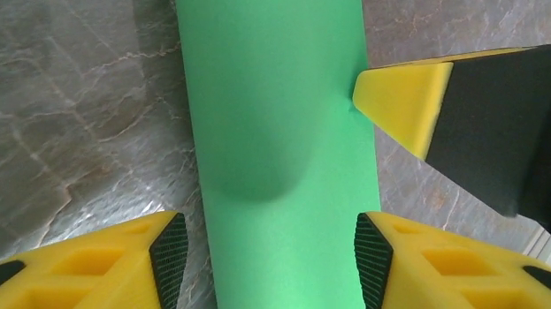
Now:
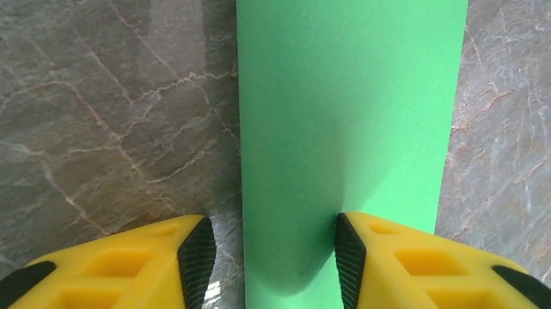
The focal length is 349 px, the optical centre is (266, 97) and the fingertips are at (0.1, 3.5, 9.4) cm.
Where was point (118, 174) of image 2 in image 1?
[74, 134]
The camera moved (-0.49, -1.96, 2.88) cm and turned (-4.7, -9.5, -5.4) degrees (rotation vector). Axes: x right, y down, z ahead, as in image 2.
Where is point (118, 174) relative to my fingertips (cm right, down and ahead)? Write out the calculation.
In image 1: (74, 134)
Lens distortion: small
Without the rotation = (74, 134) rotated by (4.7, 9.5, 5.4) degrees = (143, 89)
Shift in y = 89 - 174 = -85 px
Pixels from centre = 89 - 97 = -8 px
Depth = (focal length * move down - pixels from centre * move ahead) / shift = (349 * (-1.96) - (-8) * 2.88) / (-85) = (-684.04 - (-23.04)) / (-85) = -661 / (-85) = 7.8 cm
Right of the camera = (x - centre x) * depth / focal length = (118 - 266) * 7.8 / 349 = -3.3 cm
Down from the camera = (y - centre y) * depth / focal length = (174 - 97) * 7.8 / 349 = 1.7 cm
Offset = (right, down, depth) - fingertips = (-3.3, 1.7, 7.8) - (0.1, 3.5, 9.4) = (-3.4, -1.8, -1.6) cm
If I closed now, would that point be between the fingertips? no
